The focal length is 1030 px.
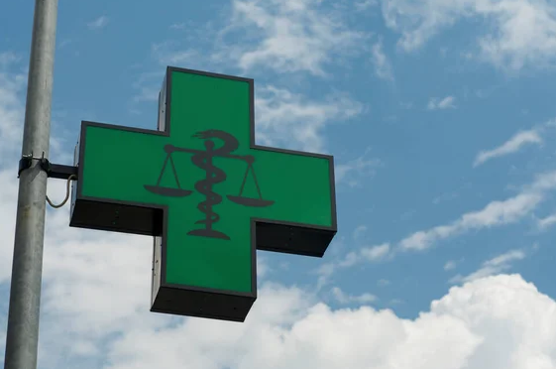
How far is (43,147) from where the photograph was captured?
7851 mm

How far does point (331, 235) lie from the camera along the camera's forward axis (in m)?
9.63

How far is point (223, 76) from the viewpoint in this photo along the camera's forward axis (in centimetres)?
1022

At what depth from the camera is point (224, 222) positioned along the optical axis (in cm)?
908

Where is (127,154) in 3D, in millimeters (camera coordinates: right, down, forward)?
(-1353, -272, 9283)

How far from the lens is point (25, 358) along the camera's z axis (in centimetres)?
685

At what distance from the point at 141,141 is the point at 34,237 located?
7.26 ft

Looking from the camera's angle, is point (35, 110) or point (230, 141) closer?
point (35, 110)

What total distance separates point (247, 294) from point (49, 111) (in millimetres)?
2270

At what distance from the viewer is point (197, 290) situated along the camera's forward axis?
872 centimetres

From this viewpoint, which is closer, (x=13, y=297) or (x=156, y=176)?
(x=13, y=297)

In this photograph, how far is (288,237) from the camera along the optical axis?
954cm

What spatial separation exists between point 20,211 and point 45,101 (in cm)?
94

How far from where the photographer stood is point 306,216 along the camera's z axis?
31.2ft

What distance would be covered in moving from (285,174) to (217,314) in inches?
59.9

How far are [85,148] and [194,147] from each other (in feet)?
3.22

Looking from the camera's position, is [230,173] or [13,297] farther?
[230,173]

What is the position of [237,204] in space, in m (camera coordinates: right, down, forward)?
(-0.36, 0.18, 9.20)

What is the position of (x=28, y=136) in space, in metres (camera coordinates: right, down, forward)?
(-1.90, -0.37, 7.86)

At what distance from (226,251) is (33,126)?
6.86 ft

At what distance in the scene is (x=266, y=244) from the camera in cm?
960
